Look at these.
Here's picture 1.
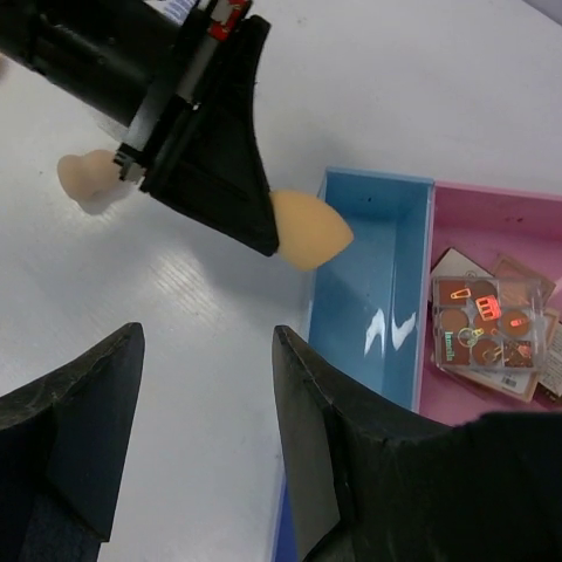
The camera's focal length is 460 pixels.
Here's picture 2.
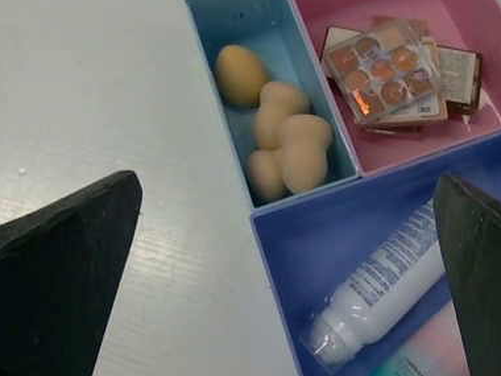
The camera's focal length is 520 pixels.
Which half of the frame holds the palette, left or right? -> right
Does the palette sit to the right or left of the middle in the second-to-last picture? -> right
